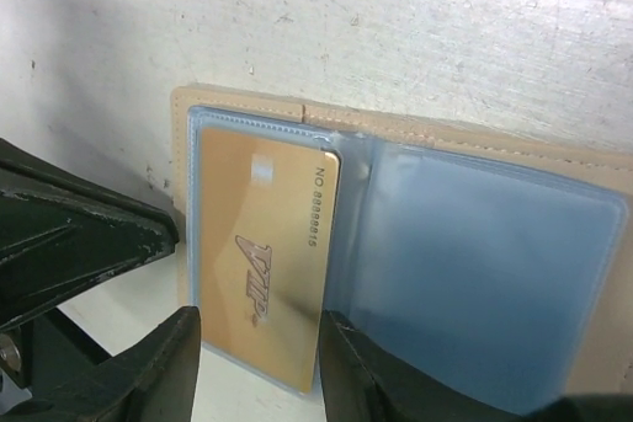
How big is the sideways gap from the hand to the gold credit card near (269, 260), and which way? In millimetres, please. right: 3mm
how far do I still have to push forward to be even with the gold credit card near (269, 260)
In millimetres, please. around 23mm
